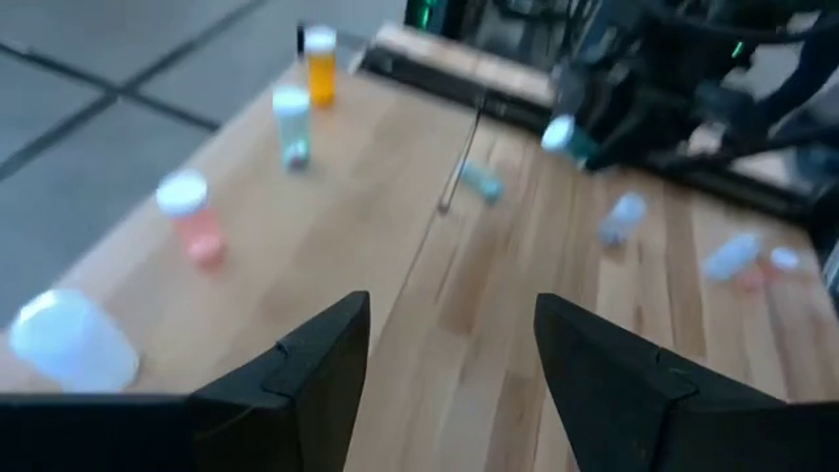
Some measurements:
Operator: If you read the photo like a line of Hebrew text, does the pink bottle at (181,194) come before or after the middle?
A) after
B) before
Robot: A) after
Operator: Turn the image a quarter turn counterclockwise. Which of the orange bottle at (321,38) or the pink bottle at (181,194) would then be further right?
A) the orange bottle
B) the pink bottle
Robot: B) the pink bottle
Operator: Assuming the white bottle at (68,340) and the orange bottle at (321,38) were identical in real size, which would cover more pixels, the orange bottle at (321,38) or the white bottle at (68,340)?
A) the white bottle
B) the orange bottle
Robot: A) the white bottle
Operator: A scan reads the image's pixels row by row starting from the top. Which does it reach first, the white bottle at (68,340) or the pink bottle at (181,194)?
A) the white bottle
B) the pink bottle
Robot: B) the pink bottle
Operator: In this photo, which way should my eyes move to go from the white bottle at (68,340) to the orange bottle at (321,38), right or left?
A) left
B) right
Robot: B) right
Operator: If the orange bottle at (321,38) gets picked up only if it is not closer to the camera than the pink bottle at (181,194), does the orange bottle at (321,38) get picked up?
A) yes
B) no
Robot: A) yes
